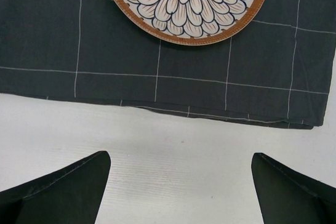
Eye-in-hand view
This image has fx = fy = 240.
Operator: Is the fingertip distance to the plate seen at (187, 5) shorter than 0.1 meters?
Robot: no
